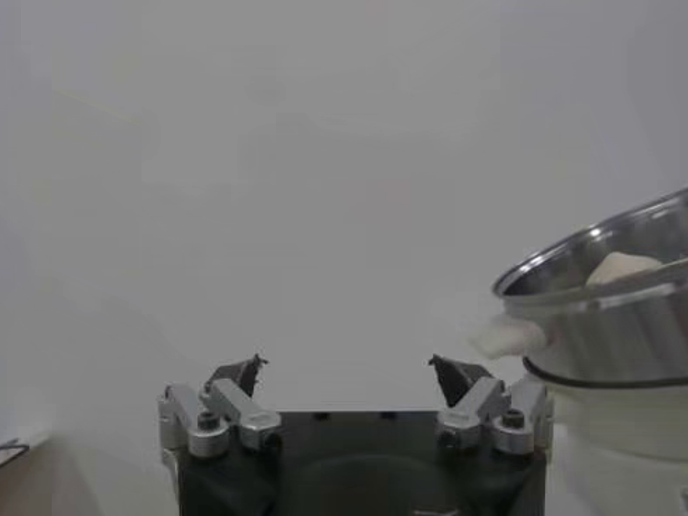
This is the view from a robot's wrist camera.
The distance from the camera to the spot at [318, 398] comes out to 72.9 cm.
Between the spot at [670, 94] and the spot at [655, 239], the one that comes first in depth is the spot at [655, 239].
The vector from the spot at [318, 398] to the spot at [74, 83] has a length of 63.1 cm.
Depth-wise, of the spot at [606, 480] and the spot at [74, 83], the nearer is the spot at [606, 480].
